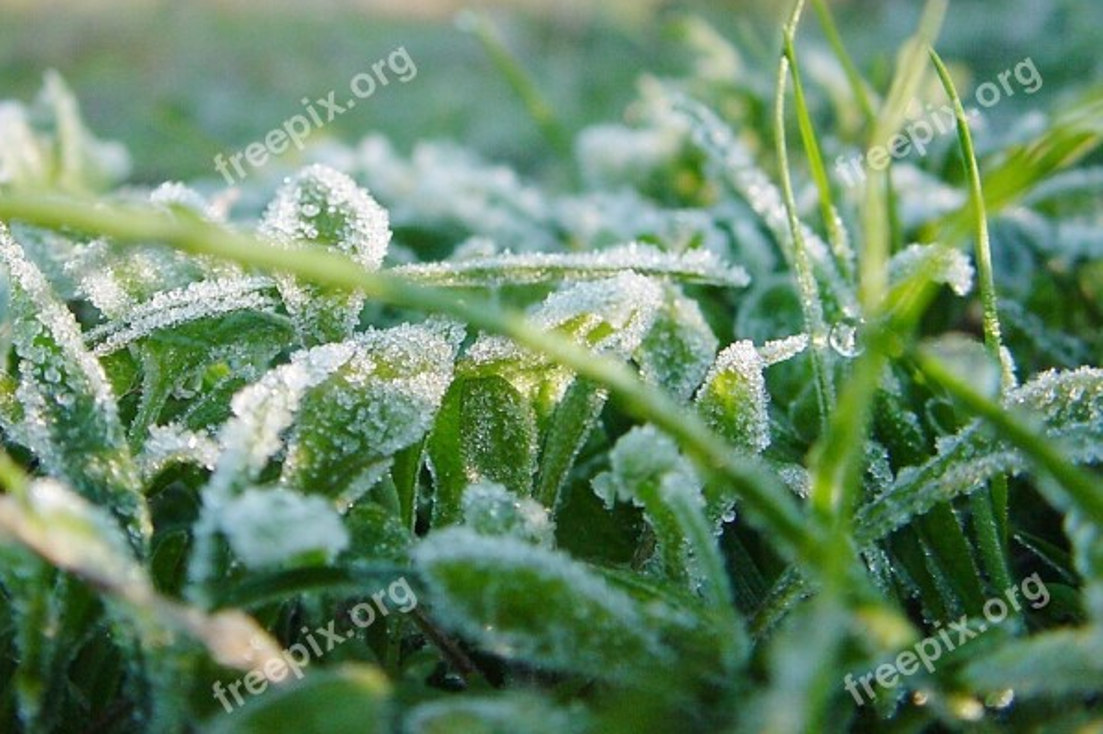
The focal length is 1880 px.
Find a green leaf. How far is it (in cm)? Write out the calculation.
Position in the image: (546, 609)
Edge pixels: (417, 561), (672, 650)
Size in pixels = sqrt((672 - 417)^2 + (650 - 561)^2) = 270 px
Actual size ≈ 2.1 cm
Depth = focal length * actual size / size in pixels = 1880 * 2.1 / 270 = 14.6 cm
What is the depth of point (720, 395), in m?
0.172
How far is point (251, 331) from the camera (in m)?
0.178
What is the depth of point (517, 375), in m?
0.174
